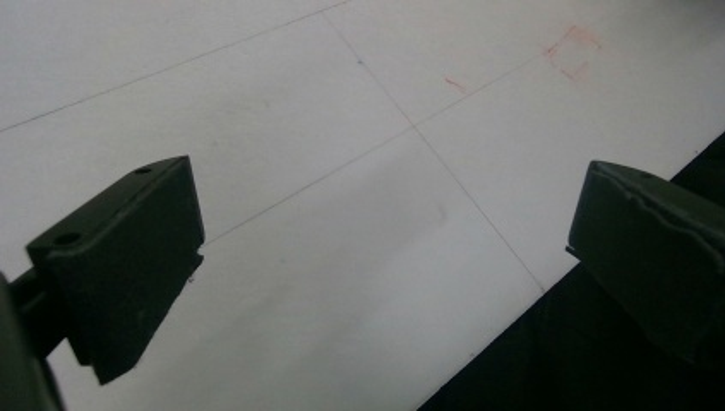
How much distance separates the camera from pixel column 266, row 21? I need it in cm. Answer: 21.2
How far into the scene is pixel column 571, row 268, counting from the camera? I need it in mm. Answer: 190
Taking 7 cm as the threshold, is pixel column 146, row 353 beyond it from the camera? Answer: Yep
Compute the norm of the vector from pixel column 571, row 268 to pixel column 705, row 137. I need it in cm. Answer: 14.9
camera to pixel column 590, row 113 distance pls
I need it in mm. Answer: 230
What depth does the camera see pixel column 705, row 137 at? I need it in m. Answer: 0.241
